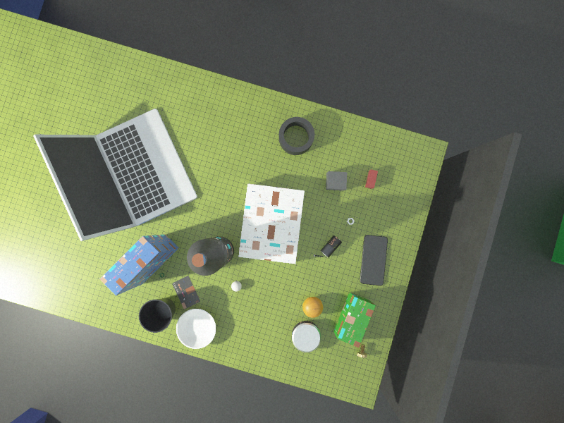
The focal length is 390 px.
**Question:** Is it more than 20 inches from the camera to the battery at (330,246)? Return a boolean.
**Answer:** True

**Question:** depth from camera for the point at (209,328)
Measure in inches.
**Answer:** 45.2 inches.

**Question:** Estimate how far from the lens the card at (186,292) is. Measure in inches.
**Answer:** 45.5 inches.

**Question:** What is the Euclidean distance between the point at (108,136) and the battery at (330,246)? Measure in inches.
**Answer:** 29.1 inches.

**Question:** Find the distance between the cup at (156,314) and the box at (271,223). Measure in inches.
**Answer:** 17.3 inches.

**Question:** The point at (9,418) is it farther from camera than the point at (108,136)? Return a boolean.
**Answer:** True

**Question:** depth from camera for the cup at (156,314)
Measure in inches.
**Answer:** 45.2 inches.

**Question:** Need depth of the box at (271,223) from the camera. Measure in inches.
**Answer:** 43.5 inches.

